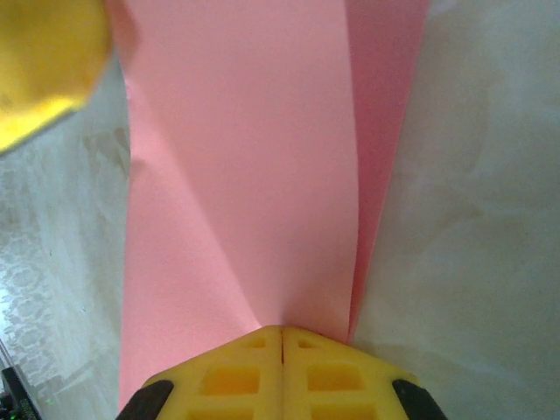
Prompt: For this photo, is point (x=83, y=372) or point (x=395, y=144) closer to the camera?
Response: point (x=395, y=144)

Prompt: Find the distance between point (x=217, y=303) and the camera. (in cm) A rough figure will do.
Response: 11

Prompt: Which one is closer to the lens, point (x=217, y=111) or point (x=344, y=105), in this image?
Response: point (x=344, y=105)

Prompt: depth from camera for point (x=199, y=371)
(in cm) A rough figure will do.
Response: 7

Prompt: Work out how far point (x=395, y=144) is from point (x=217, y=303). (in cm) A rough figure will do.
Response: 7

Prompt: Compute the depth of point (x=254, y=355) in camera coordinates. (in cm) A rough figure will do.
Response: 7

Prompt: Please determine how far apart point (x=199, y=371) and point (x=344, y=105) are. (in cm) A rough figure will do.
Response: 6

